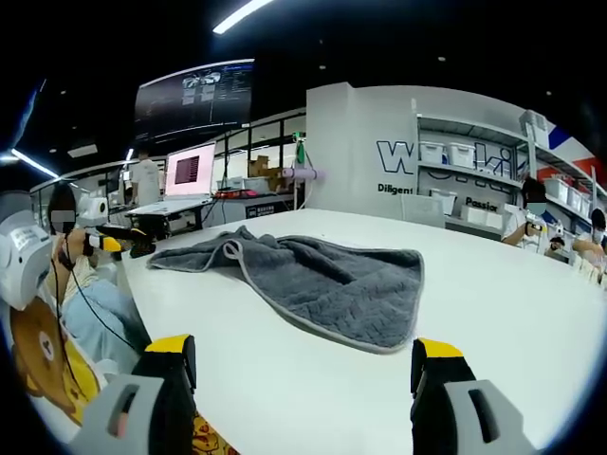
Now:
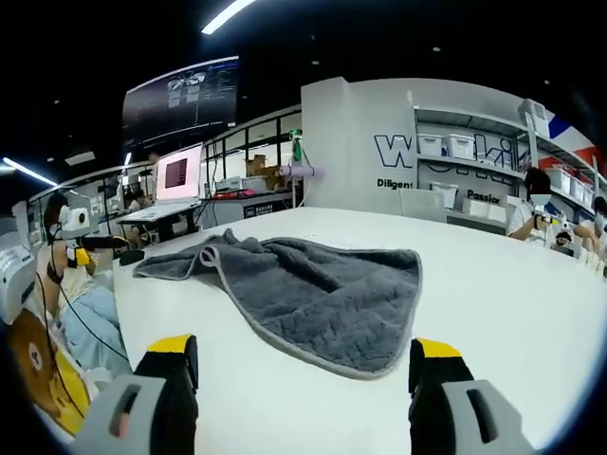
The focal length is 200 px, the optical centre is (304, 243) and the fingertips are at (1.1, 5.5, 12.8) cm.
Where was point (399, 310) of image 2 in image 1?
[406, 300]
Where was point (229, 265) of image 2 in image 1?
[250, 259]
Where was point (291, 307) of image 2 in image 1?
[313, 296]
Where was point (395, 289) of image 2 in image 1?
[403, 283]
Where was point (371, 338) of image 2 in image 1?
[385, 321]
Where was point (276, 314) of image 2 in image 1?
[301, 301]
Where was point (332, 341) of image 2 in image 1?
[353, 324]
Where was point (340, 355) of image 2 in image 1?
[361, 334]
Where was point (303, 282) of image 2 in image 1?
[319, 276]
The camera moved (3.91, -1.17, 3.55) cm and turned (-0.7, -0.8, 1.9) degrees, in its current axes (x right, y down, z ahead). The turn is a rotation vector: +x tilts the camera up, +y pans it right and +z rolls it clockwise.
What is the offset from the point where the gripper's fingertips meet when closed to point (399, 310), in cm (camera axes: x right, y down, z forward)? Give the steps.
Match in image 1: (406, 300)
Lens distortion: noticeable, but triangulation still works here
With the camera's turn undone = (406, 300) rotated by (0.7, 0.8, -1.9) degrees = (411, 294)
Shift in y = 294 - 310 = -16 px
Pixels from centre = 294 - 243 = 51 px
Depth = (focal length * move down - pixels from centre * move ahead) / shift = (200 * (-1.17) - 51 * 3.55) / (-16) = (-234 - 181.05) / (-16) = -415.05 / (-16) = 25.9 cm
Right of the camera ≈ 13.9 cm
Down from the camera ≈ 9.8 cm
From the fingertips = (right, down, depth) - fingertips = (13.9, 9.8, 25.9) - (1.1, 5.5, 12.8) = (12.8, 4.3, 13.1) cm
Between the fingers? no
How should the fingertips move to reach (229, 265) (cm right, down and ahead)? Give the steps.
Match in image 1: (250, 259)
Lens distortion: too large to triangulate
Depth by eye ≈ 34.4 cm
Right of the camera ≈ -13.8 cm
Down from the camera ≈ 4.1 cm
From the fingertips = (right, down, depth) - fingertips = (-13.8, 4.1, 34.4) - (1.1, 5.5, 12.8) = (-14.9, -1.4, 21.6) cm
Between the fingers? no
